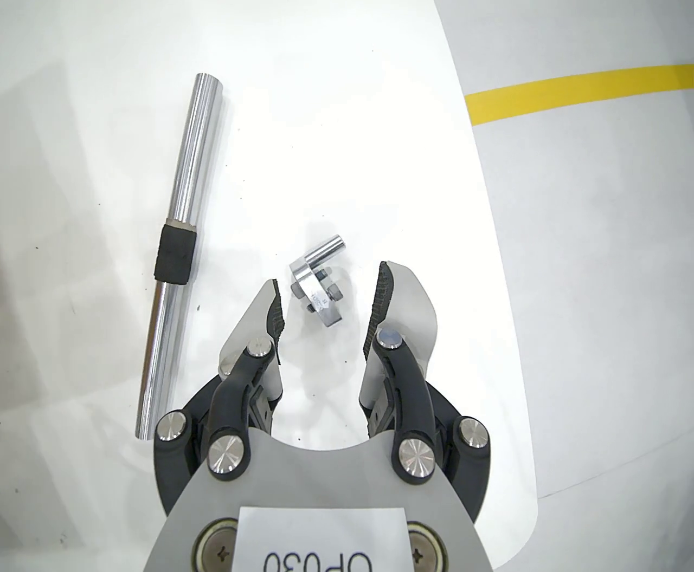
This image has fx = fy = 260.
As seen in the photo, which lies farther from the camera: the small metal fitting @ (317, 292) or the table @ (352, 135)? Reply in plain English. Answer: Of the two, the small metal fitting @ (317, 292) and the table @ (352, 135), the farther is the table.
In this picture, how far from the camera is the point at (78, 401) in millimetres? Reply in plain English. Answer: The image puts the point at (78, 401) at a depth of 168mm.
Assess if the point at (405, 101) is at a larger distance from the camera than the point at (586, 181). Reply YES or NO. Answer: NO.
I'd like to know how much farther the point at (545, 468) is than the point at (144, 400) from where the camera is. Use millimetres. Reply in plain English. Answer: Compared with the point at (144, 400), the point at (545, 468) is farther from the lens by 690mm.
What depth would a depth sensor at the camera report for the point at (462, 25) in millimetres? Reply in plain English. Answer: The point at (462, 25) sits 793mm from the camera.
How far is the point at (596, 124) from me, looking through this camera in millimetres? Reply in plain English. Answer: The distance between the camera and the point at (596, 124) comes out to 839mm.
